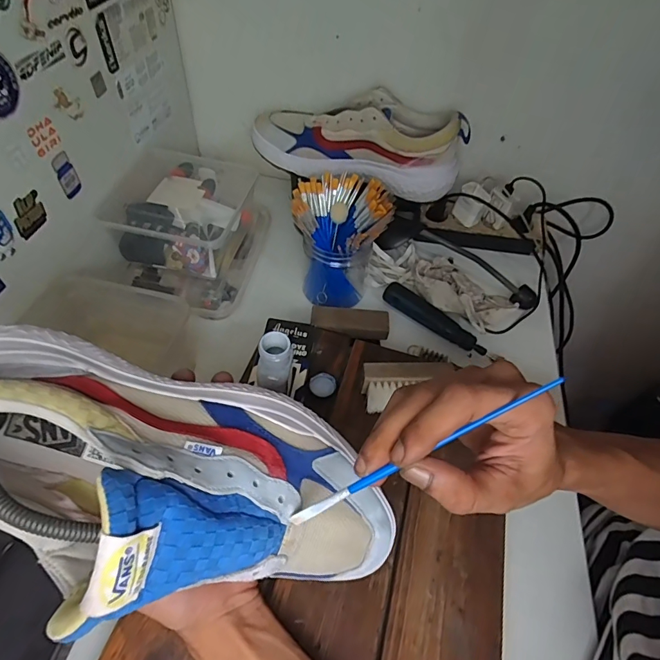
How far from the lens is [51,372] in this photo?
23.9cm

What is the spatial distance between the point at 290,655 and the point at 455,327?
1.290 ft

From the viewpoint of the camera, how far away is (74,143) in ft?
1.484

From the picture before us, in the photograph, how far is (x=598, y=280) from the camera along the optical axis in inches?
36.84

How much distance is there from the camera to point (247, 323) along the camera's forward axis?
1.781 feet

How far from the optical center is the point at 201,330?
51.9 cm

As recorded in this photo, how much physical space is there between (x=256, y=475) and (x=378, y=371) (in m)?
0.214

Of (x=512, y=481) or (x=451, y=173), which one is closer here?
(x=512, y=481)

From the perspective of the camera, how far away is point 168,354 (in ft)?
1.639

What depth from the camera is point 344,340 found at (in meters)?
0.501

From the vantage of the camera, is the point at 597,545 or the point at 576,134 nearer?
the point at 597,545

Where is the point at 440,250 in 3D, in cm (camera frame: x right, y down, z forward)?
(17.1, -12.3, 65.3)

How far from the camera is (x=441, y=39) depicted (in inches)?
22.75

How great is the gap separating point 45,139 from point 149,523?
16.14 inches

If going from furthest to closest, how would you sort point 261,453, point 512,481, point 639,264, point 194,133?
point 639,264 → point 194,133 → point 261,453 → point 512,481

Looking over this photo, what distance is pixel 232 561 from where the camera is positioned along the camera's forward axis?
0.215m

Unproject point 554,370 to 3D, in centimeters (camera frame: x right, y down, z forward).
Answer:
(27.8, 5.0, 52.3)

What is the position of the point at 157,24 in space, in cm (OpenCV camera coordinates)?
(-22.7, -40.2, 55.5)

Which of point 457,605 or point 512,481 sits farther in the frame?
point 457,605

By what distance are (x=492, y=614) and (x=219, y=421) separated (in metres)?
0.280

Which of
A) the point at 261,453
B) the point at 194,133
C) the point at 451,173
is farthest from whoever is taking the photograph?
the point at 194,133

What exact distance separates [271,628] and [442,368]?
0.270 meters

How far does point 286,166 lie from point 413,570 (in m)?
0.520
